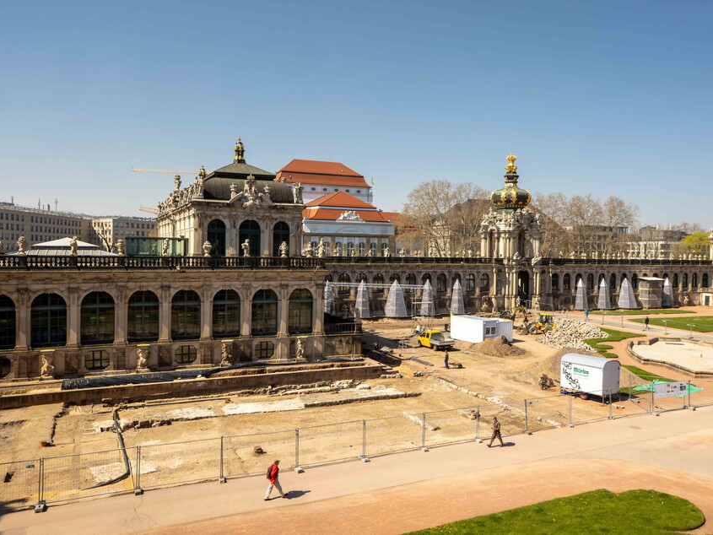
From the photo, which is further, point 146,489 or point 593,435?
point 593,435

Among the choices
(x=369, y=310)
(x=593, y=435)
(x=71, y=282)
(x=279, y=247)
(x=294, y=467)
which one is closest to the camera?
(x=294, y=467)

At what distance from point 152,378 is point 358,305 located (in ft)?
111

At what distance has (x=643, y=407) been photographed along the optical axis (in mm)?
35182

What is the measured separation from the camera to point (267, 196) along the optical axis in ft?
161

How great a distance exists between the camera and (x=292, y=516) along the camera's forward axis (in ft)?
66.2

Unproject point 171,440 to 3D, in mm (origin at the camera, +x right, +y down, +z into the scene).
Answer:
(-9439, 8825, 29093)

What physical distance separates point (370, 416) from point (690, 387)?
70.9 feet

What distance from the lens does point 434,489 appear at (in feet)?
74.0

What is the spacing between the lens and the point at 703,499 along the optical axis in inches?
855

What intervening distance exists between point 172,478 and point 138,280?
19.7 m

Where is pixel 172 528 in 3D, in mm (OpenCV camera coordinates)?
(-6232, 8858, 19294)

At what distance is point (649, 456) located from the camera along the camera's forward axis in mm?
26470

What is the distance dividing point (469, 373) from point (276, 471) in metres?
26.6

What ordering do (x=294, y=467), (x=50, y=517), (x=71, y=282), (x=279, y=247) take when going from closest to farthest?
1. (x=50, y=517)
2. (x=294, y=467)
3. (x=71, y=282)
4. (x=279, y=247)

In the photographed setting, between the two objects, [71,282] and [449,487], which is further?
[71,282]

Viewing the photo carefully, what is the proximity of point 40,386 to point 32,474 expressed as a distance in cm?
1322

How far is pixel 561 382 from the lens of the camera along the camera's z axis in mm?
38176

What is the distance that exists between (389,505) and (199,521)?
6831mm

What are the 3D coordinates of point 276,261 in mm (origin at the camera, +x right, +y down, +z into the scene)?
(-6343, -496, 44856)

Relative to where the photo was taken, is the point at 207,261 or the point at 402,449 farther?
the point at 207,261

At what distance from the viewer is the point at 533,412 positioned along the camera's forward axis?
33986 millimetres

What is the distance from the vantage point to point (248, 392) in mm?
38568
